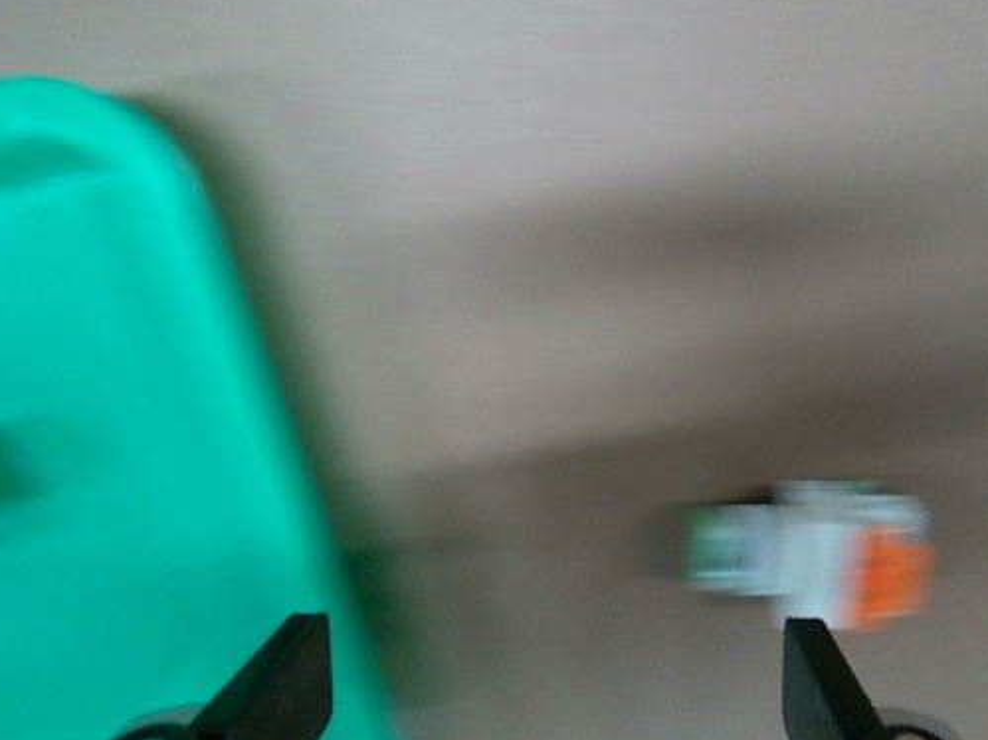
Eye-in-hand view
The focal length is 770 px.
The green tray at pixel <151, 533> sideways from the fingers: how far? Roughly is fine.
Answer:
14 cm left.
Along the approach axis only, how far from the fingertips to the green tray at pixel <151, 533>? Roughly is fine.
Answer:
About 9 cm.
